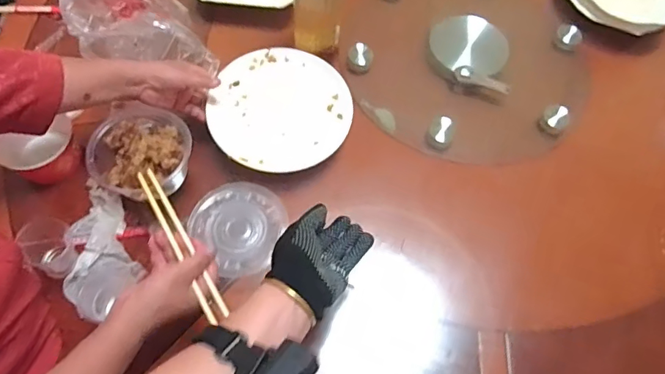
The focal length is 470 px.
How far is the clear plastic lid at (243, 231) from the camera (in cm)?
67.6
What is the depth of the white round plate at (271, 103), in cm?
75.2
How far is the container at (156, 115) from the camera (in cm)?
67.1
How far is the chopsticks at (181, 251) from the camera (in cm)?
55.3
